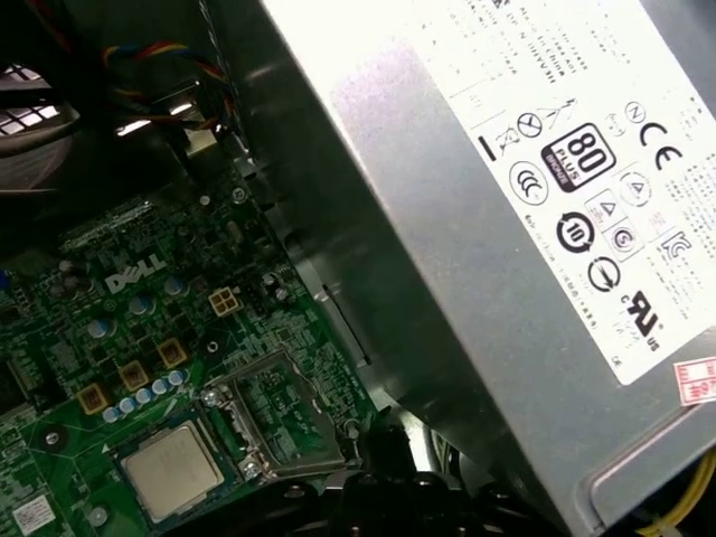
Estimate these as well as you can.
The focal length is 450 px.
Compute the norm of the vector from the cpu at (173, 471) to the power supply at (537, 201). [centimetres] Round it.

18

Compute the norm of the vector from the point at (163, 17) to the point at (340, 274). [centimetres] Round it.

9

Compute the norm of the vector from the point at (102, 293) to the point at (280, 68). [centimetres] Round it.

16

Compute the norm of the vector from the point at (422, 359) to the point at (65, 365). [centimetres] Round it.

17

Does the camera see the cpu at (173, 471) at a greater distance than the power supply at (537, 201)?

Yes

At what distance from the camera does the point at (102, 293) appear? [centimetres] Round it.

20

